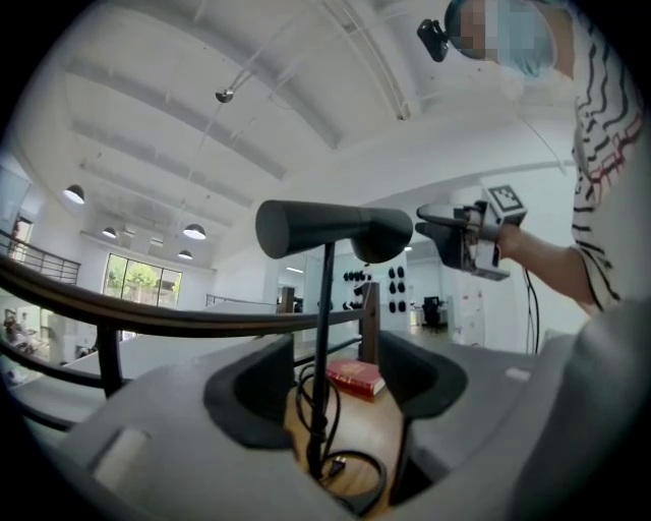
The z-distance from the camera to the surface at [291, 156] is 11.0ft.
Relative to the camera, the surface at [299, 153] sits at a depth of 10.8ft.
The actual distance between the surface at [341, 164] and the surface at [299, 153] is close to 4.0ft.
Measured from the camera, the surface at [342, 287] is 14.5ft away.
The camera depth at the surface at [213, 185] is 12.0ft.
From the lens, the surface at [341, 164] is about 9.4ft away.
Straight-line distance, the surface at [342, 287] to the surface at [213, 185]: 16.2ft.
The real-world distance between the surface at [260, 355] and the surface at [291, 156] is approximately 14.1ft.
